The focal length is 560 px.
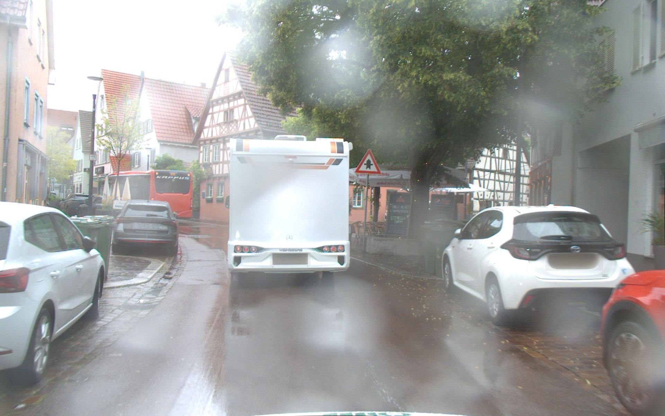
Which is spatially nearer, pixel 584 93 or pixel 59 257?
pixel 59 257

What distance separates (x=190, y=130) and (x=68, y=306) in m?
45.0

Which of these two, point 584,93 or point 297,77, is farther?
point 297,77

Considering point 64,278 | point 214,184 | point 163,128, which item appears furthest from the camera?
point 163,128

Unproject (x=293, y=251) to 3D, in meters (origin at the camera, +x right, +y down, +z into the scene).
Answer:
(-0.79, 0.80, 9.91)

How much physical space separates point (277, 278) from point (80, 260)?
14.2ft

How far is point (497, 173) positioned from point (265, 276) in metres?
42.0

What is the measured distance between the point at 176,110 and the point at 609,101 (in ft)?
137

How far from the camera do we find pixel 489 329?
6.99 metres

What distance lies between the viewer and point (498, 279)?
6.97m

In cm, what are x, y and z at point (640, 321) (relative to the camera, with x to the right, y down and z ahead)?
(222, 82, 411)

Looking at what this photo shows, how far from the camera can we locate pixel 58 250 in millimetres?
5414

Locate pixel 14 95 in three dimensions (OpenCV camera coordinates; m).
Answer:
(-9.98, -3.20, 17.27)

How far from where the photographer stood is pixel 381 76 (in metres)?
13.6

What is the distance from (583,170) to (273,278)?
37.4 feet

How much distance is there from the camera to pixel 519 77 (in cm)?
1246

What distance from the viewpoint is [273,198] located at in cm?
994

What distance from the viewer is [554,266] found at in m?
6.84

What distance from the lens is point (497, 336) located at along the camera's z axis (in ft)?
22.6

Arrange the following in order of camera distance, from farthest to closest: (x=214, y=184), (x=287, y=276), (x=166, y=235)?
(x=214, y=184)
(x=166, y=235)
(x=287, y=276)

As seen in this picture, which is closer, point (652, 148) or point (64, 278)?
point (64, 278)

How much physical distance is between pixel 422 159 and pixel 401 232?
7.71 feet

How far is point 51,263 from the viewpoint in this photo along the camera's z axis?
5.08 metres
